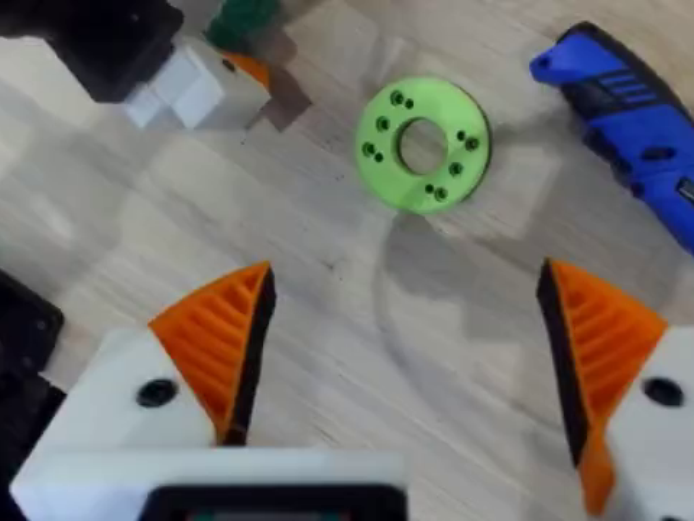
[request] The screwdriver at [673, 161] or point [402, 388], which one's closer?
[reply] The closer one is the screwdriver at [673, 161].
[request] Find the real distance, not the image one, between point [172, 77] and point [503, 213].
[reply] It comes to 22.2 centimetres.
[request] Given point [671, 194] and point [500, 125], return the one closer to the camera.
[reply] That's point [671, 194].
[request] What's the camera depth reading for point [146, 300]?
[reply] Point [146, 300] sits about 45.8 centimetres away.
[request] Point [172, 77] — depth?
[reply] Depth: 29.4 centimetres.
[request] How far away does point [474, 301] sit from the point where this was shot?
[reply] Estimated at 37.7 centimetres.
[request] How far is point [503, 213] from me, looking through this camera?
[reply] 35.8 centimetres, roughly.
